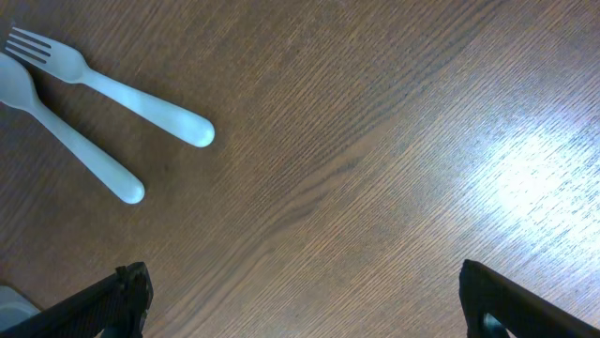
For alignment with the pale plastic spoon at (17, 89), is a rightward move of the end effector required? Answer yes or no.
no
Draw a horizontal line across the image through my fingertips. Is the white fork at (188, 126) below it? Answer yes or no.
No.
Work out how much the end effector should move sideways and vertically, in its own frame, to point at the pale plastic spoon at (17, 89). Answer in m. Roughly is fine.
To line the gripper up with the pale plastic spoon at (17, 89) in its own frame, it should move 0.21 metres to the left and 0.03 metres up.
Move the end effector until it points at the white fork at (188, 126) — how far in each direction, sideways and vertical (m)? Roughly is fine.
Go 0.08 metres to the left and 0.01 metres up.
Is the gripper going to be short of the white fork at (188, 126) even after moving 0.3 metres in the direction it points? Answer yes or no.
no
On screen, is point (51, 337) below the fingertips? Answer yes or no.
Yes.
